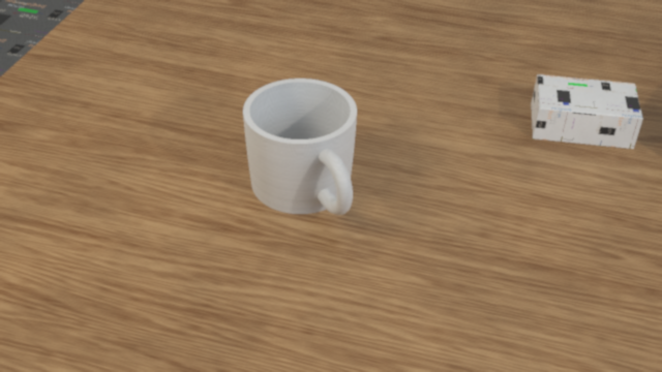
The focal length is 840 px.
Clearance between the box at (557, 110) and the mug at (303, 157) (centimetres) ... 15
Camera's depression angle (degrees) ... 40
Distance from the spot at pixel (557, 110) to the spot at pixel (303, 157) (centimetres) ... 21
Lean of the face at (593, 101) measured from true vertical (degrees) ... 90
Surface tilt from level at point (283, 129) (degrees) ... 87
